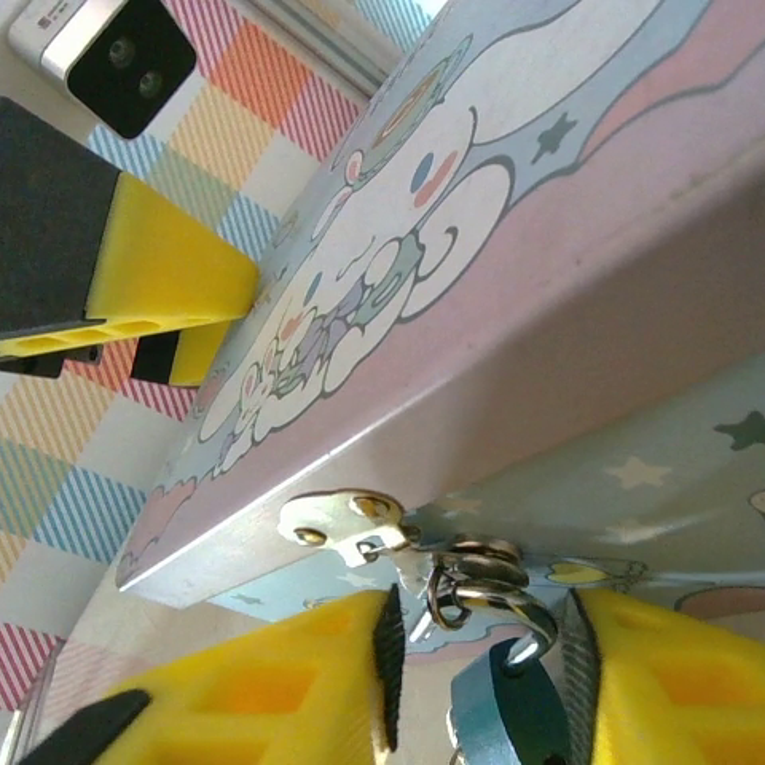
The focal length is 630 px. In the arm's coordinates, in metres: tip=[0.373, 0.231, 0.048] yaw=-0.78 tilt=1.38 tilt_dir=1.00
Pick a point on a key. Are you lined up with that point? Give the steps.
Key: at (509, 714)
Going straight down, the gripper lands at: (493, 626)
Gap right in the picture ≈ -0.014 m (measured parallel to the ground, though from here the point appears right of the landing spot)
Gap up in the picture ≈ -0.004 m
Picture right, in the arm's axes = (cos(yaw), sin(yaw)) = (cos(-0.78), sin(-0.78)) = (0.711, -0.703)
Picture up, in the arm's axes = (-sin(yaw), cos(yaw)) = (0.703, 0.711)
Move = gap right * picture right + gap up * picture up = -0.014 * (0.711, -0.703) + (-0.004) * (0.703, 0.711) = (-0.013, 0.007) m
New position = tip + move = (0.373, 0.231) + (-0.013, 0.007) = (0.360, 0.238) m
Length of the move = sqrt((-0.013)^2 + 0.007^2) = 0.015 m
Lined up (within 0.02 m)? 0.015 < 0.02, so yes
